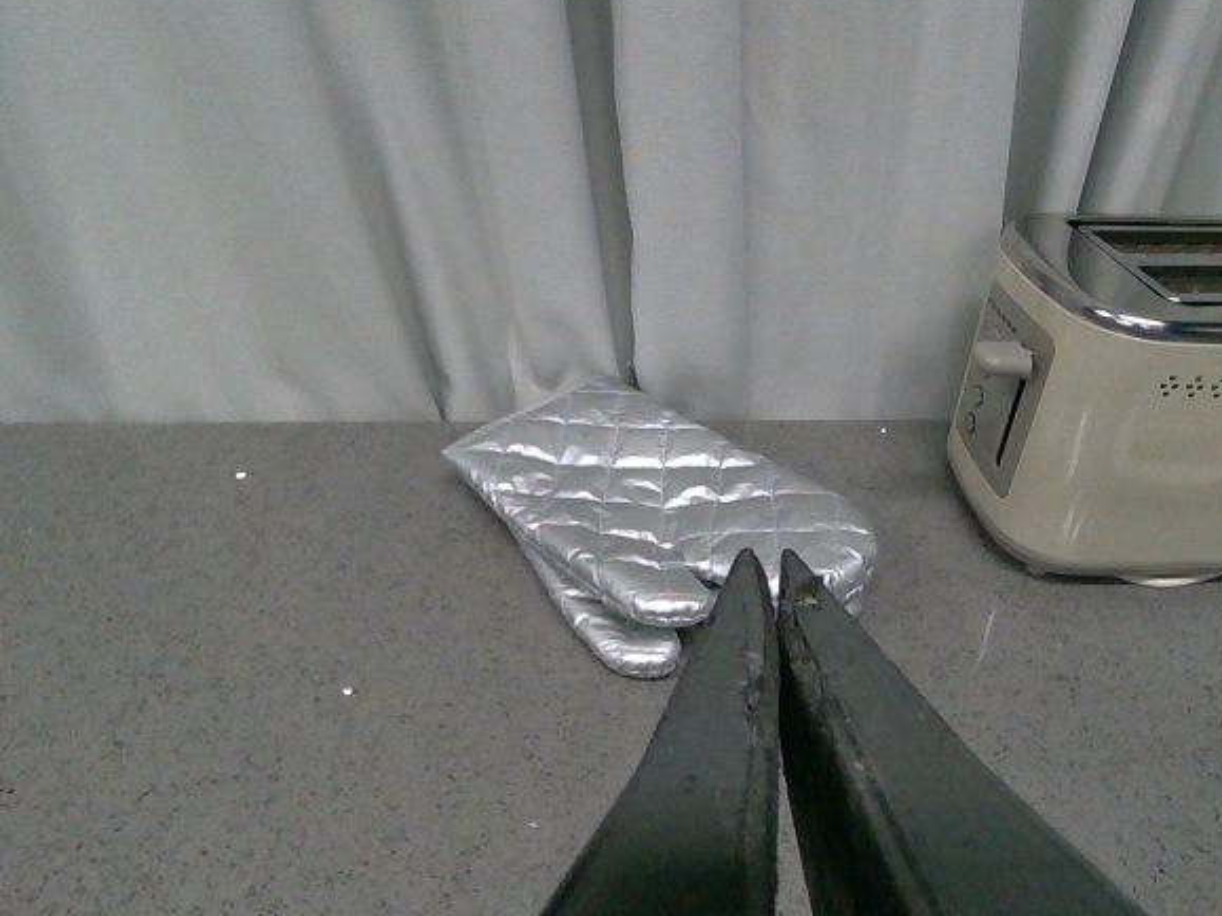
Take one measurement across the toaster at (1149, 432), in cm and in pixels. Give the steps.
True size ≈ 23.2 cm
Edge pixels: (1149, 218), (1149, 583)
Size in pixels = 583 - 218 = 365 px
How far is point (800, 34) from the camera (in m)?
0.529
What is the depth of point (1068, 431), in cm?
46.8
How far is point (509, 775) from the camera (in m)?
0.402
